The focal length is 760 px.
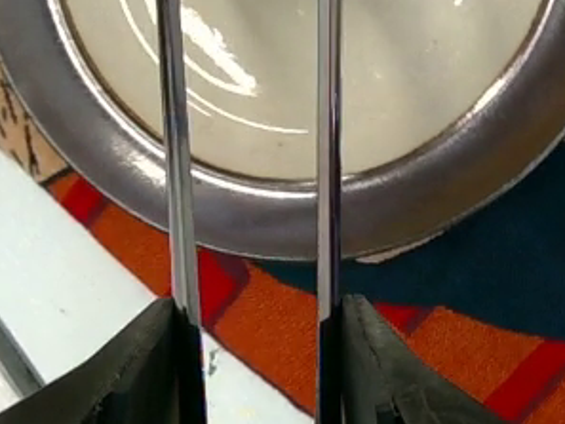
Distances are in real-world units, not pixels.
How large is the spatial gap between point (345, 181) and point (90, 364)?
165 mm

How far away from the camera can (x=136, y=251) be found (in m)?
0.297

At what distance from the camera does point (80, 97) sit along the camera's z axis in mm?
267

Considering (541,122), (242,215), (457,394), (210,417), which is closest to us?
(457,394)

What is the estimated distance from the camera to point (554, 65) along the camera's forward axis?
0.238 meters

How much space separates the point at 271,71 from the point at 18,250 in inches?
5.26

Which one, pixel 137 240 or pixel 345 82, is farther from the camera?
pixel 137 240

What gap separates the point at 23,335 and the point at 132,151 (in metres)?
0.107

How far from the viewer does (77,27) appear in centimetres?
26.8

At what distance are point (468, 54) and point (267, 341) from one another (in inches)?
5.12

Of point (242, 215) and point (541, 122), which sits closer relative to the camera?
point (541, 122)

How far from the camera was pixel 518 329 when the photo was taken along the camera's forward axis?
0.271 m

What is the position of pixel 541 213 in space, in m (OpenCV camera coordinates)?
(0.091, 0.001, 0.263)

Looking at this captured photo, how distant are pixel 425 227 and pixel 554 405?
0.086 meters

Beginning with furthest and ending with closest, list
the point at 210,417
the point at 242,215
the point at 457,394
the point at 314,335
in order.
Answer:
the point at 210,417 > the point at 314,335 > the point at 242,215 > the point at 457,394

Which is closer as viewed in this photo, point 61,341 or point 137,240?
point 137,240

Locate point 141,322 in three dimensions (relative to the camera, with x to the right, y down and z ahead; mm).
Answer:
(-24, 18, 126)

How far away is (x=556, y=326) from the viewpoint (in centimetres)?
26.8

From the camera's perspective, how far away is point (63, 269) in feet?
1.017

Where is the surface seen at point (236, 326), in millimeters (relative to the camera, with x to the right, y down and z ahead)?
(-18, 44, 293)

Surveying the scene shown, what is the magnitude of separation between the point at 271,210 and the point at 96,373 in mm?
163

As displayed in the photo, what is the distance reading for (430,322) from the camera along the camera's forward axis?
27.7 cm

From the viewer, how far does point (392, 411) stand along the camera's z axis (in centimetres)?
8.7
